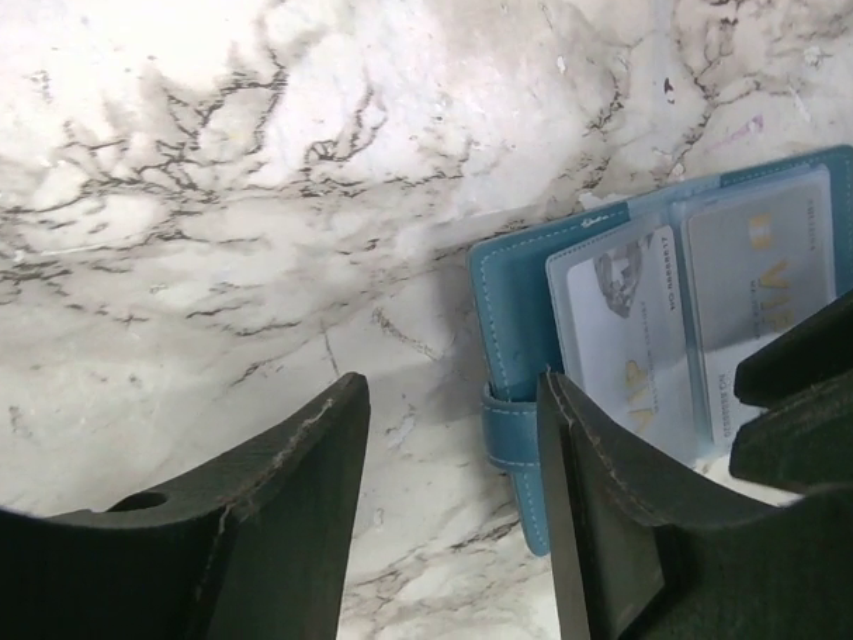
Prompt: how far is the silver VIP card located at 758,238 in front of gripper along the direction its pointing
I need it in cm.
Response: Something like 6.9 centimetres.

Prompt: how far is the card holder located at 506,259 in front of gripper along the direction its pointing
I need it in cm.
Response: Something like 4.3 centimetres.

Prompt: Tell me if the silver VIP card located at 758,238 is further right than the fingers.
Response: Yes

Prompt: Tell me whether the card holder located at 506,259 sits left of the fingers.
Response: No

